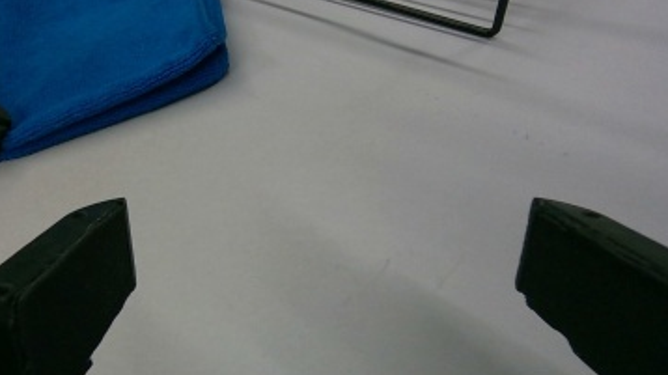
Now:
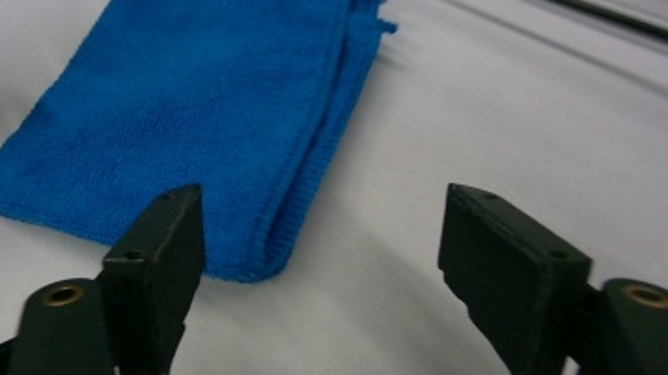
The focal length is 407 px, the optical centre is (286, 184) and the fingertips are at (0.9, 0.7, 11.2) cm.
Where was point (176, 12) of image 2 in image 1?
[61, 6]
